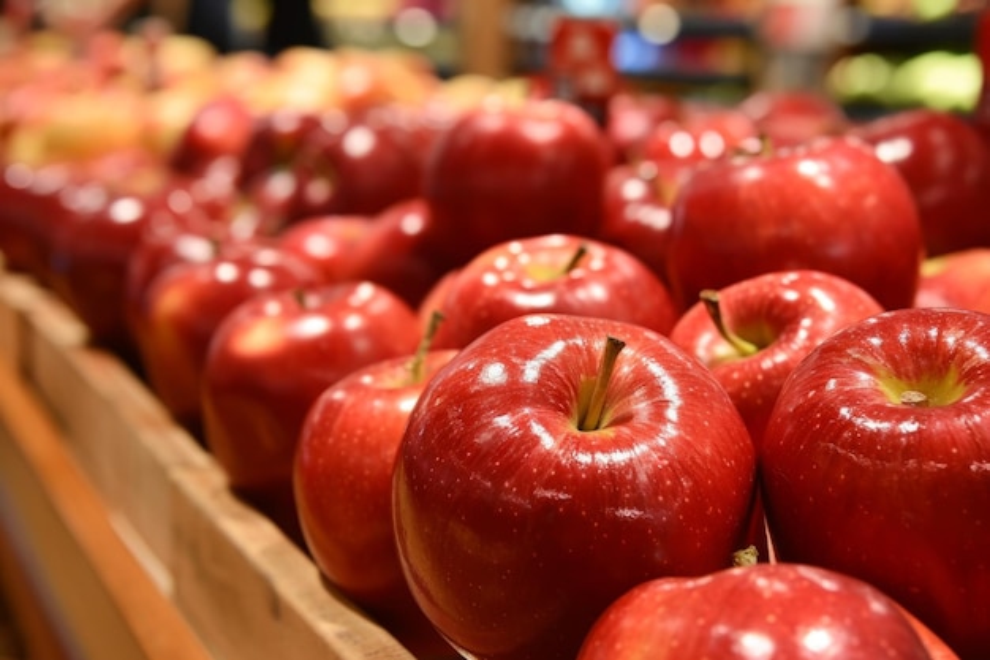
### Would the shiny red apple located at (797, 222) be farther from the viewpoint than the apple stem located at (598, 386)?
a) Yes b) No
a

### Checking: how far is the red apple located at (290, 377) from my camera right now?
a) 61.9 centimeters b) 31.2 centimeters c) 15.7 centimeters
a

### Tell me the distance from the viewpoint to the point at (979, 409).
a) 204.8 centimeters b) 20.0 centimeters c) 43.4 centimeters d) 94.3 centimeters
c

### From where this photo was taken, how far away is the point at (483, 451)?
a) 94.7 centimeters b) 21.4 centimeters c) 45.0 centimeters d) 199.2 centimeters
c

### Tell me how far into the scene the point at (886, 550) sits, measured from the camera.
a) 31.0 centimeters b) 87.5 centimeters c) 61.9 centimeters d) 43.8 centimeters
d

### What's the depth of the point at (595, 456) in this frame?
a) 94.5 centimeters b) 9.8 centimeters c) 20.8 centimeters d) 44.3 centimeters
d

